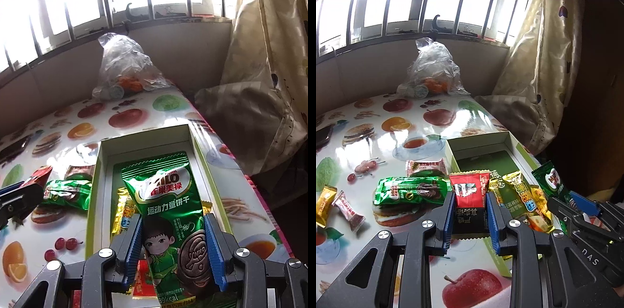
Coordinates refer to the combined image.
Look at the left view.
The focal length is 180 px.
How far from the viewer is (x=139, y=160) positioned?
0.939ft

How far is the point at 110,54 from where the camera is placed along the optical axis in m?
0.43

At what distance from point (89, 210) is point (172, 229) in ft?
0.41

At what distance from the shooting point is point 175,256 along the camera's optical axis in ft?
0.32

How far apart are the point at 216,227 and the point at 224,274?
0.04 m

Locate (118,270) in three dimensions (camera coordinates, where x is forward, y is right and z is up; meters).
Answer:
(0.067, -0.017, -0.051)

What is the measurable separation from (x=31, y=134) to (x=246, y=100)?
70.2 centimetres

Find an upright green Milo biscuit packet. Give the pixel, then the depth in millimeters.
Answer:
[170,207], 117 millimeters

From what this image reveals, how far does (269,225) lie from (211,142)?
0.17 metres

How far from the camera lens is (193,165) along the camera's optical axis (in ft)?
0.84

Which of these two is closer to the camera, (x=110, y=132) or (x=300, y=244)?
(x=110, y=132)

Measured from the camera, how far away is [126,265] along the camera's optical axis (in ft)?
0.23

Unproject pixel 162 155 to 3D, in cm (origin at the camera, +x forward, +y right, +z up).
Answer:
(28.4, 1.3, -0.2)

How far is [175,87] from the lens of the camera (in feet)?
1.67

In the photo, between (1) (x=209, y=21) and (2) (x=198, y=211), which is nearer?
(2) (x=198, y=211)

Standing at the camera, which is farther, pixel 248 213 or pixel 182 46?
pixel 182 46

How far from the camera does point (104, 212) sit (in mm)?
225

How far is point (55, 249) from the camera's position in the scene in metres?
0.20
